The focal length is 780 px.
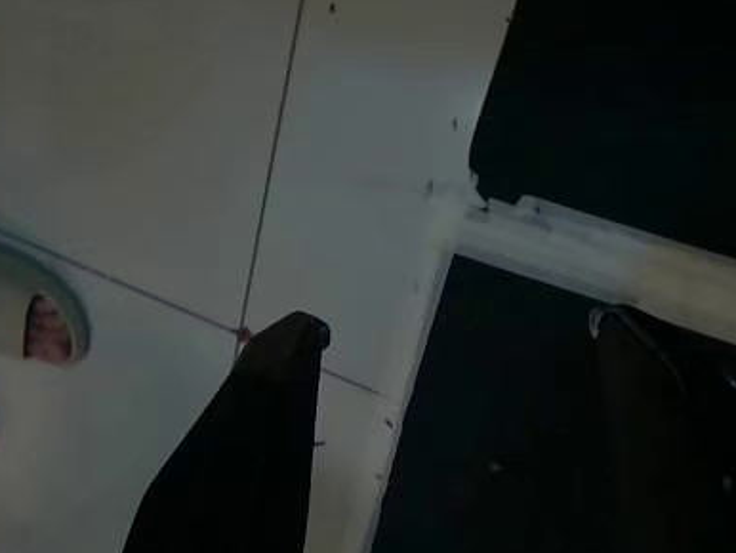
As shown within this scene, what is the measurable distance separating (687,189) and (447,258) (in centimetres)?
21.8

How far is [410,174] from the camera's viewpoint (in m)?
0.698

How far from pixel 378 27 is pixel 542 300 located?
28.0 cm

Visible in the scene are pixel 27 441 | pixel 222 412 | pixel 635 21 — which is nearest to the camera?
pixel 222 412

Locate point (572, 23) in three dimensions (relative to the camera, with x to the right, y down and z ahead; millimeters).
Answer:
(163, -201, 598)

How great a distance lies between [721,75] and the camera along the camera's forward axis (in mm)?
567

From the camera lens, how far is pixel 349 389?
80.7 cm

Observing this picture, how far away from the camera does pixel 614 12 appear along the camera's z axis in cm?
58.4

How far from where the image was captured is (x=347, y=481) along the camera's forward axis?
850 mm

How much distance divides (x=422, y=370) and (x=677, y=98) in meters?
0.348

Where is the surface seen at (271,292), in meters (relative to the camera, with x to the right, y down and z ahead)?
(-0.099, 0.016, 0.806)

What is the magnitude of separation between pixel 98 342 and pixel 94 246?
0.121m

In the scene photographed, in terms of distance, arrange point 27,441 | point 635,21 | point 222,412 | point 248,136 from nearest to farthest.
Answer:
point 222,412, point 635,21, point 248,136, point 27,441

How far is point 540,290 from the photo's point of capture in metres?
0.685

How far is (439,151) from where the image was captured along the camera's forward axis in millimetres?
679

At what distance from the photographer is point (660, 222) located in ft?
2.032

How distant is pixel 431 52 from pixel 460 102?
4.9 cm

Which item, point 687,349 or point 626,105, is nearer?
point 687,349

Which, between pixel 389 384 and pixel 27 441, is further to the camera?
pixel 27 441

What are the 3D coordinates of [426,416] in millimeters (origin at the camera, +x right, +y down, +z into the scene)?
(59, 140, 783)

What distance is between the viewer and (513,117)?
0.641 meters

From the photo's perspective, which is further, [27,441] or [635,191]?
[27,441]

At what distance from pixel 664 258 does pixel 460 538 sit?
1.227 feet
